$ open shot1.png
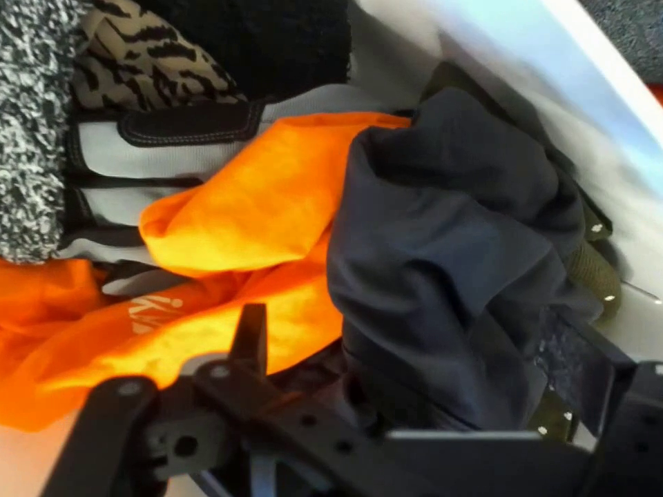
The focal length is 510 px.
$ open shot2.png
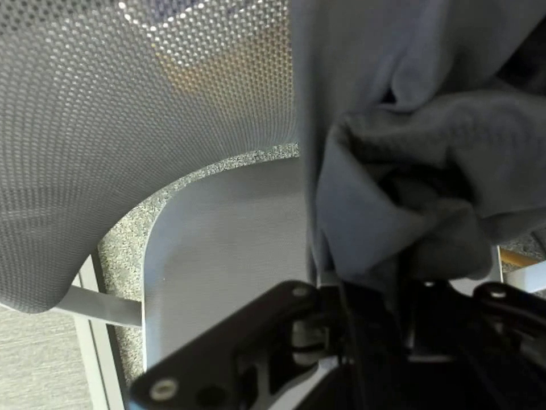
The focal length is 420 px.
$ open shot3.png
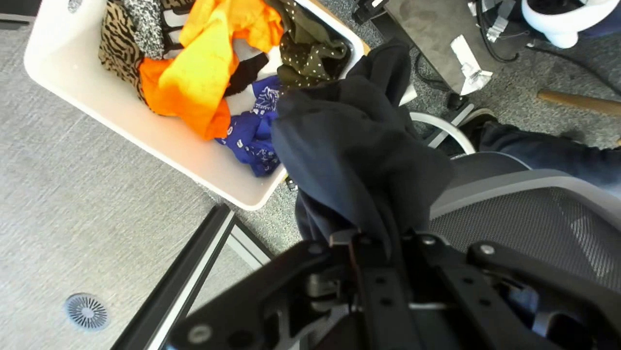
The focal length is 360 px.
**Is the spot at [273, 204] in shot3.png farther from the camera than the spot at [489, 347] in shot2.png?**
yep

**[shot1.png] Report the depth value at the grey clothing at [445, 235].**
16.4 centimeters

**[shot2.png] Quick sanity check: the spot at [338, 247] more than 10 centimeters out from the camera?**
yep

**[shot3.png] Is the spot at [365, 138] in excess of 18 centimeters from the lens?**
nope

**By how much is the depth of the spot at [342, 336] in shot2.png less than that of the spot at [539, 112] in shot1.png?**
6.4 centimeters

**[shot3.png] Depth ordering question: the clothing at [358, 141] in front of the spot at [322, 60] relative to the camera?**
yep

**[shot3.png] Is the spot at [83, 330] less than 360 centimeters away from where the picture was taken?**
yep

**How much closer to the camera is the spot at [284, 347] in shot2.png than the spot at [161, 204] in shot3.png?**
143.7 centimeters

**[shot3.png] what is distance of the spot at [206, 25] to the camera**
50.8 centimeters

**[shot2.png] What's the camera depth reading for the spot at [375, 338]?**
9.2 centimeters

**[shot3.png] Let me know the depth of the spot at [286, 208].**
154.3 centimeters

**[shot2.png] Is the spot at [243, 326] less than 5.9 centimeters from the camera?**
nope

